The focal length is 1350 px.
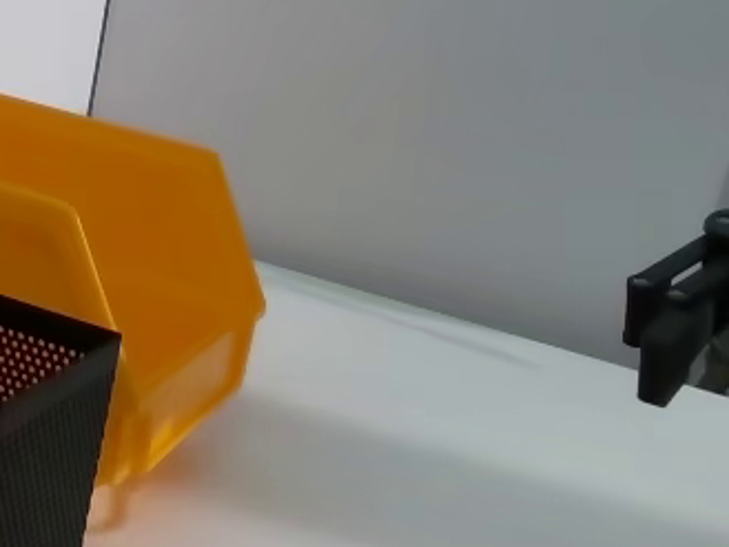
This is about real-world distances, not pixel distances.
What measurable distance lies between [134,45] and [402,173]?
19.2 cm

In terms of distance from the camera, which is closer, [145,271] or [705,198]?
[145,271]

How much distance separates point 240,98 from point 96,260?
12.27 inches

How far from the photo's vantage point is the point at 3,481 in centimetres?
31.2

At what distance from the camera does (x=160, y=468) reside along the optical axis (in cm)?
53.8

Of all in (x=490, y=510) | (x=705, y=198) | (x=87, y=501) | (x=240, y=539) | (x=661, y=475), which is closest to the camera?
(x=87, y=501)

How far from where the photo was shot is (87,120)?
1.820 ft

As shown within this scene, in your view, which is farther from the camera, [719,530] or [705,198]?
[705,198]

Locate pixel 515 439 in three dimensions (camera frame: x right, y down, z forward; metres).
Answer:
(0.072, 0.080, 0.659)

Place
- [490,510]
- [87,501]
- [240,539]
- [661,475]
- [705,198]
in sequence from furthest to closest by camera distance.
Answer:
1. [705,198]
2. [661,475]
3. [490,510]
4. [240,539]
5. [87,501]

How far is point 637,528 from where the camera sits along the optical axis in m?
0.593

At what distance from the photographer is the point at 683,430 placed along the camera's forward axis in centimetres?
73.0

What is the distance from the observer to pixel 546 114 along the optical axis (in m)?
0.828

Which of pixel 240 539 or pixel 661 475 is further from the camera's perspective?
pixel 661 475

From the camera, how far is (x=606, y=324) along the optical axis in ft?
2.790

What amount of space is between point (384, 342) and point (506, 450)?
13.5 centimetres

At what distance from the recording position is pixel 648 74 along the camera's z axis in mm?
814

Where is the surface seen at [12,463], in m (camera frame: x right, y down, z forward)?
(-0.082, 0.045, 0.313)

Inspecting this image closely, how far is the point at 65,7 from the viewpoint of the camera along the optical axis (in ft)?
2.624

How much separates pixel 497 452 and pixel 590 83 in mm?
279

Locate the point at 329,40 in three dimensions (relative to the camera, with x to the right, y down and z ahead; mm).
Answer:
(-22, -146, 840)

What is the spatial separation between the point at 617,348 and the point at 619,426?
0.147m

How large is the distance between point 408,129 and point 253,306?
1.029ft
